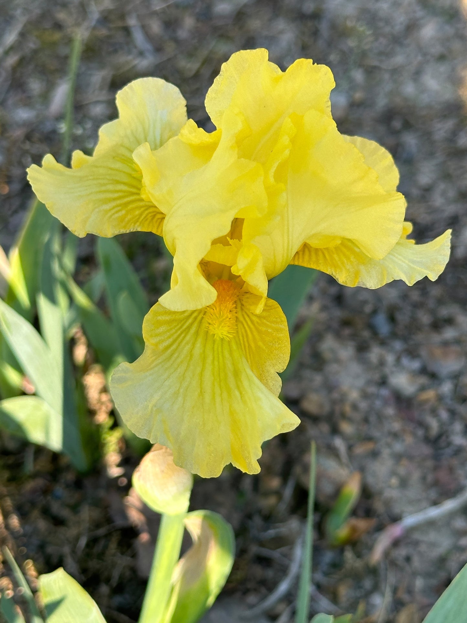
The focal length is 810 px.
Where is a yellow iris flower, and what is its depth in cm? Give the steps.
Pixel: (234, 242)
Edge pixels: (190, 469), (265, 52)
Span in the image = √((265 − 190)² + (469 − 52)²) = 424 px
True span ≈ 10.7 cm
Depth = focal length × true span ÷ span in the image = 810 × 10.7 ÷ 424 = 20.4 cm
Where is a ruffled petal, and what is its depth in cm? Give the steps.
Pixel: (198, 200)
Edge pixels: (185, 309), (208, 135)
Span in the image = √((208 − 185)² + (309 − 135)²) = 176 px
True span ≈ 4.2 cm
Depth = focal length × true span ÷ span in the image = 810 × 4.2 ÷ 176 = 19.3 cm
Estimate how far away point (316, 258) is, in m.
0.227
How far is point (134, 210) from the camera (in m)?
0.229
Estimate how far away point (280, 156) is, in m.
0.198
